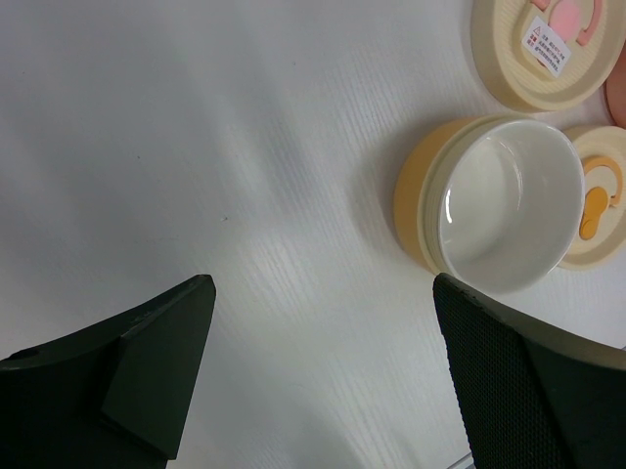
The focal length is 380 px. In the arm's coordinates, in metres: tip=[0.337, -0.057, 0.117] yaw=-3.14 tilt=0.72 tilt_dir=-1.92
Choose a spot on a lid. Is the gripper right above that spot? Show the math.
Lid: at (601, 146)
Going straight down, the gripper lands at: (277, 234)
Error right in the picture ≈ 0.248 m
Error up in the picture ≈ 0.056 m
Picture right, in the arm's axes = (cos(yaw), sin(yaw)) = (cos(-3.14), sin(-3.14)) = (-1.000, -0.002)
Picture up, in the arm's axes = (-sin(yaw), cos(yaw)) = (0.002, -1.000)
Move = error right × picture right + error up × picture up = 0.248 × (-1.000, -0.002) + 0.056 × (0.002, -1.000) = (-0.248, -0.056) m
New position = tip + move = (0.337, -0.057) + (-0.248, -0.056) = (0.089, -0.113) m
Distance to move = √((-0.248)² + (-0.056)²) = 0.254 m
Lined up (within 0.02 m)? 0.254 ≥ 0.02, so no
